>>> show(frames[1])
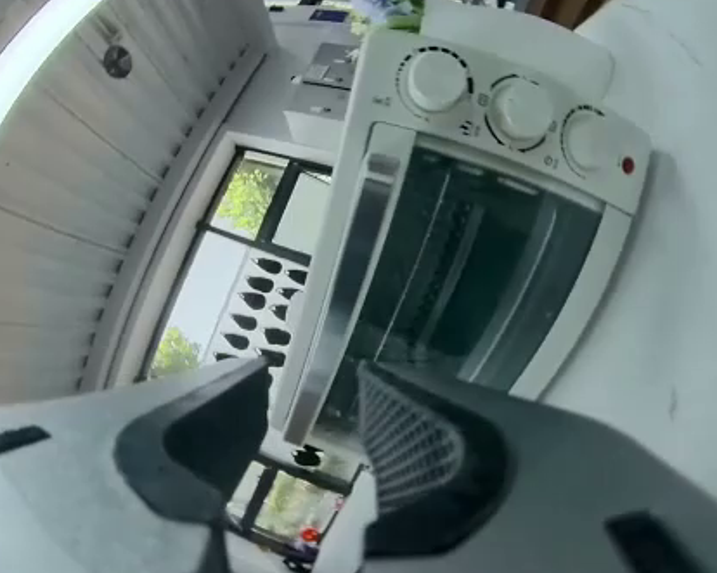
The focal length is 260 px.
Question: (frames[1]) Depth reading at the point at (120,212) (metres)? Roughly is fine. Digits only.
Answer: 1.5

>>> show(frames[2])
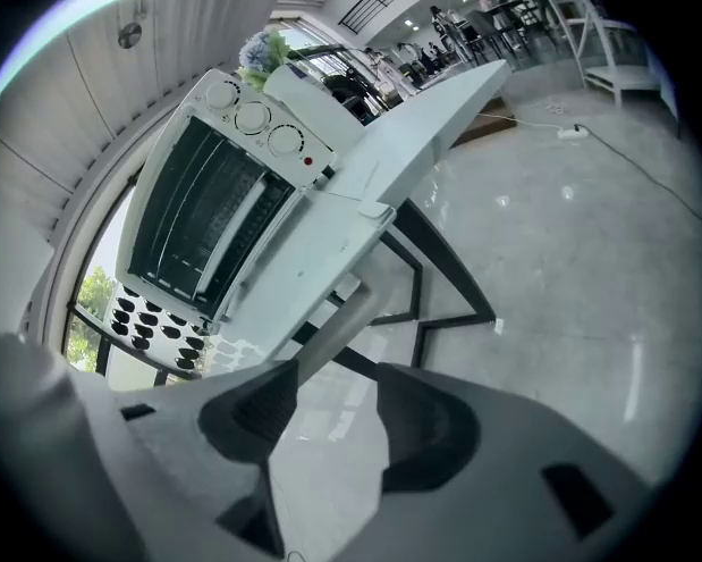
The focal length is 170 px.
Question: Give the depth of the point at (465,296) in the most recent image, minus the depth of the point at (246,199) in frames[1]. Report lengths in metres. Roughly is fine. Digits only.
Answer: -1.9

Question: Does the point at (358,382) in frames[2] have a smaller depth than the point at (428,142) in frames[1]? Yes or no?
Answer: No

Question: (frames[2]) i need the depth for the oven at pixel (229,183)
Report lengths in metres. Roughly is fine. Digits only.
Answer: 0.2

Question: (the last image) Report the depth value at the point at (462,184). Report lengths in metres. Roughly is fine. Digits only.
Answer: 1.0

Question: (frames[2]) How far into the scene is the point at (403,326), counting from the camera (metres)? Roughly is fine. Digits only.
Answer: 0.9

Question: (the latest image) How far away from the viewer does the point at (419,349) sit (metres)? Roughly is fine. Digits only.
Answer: 0.7

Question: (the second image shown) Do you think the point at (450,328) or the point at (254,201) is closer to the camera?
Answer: point at (254,201)

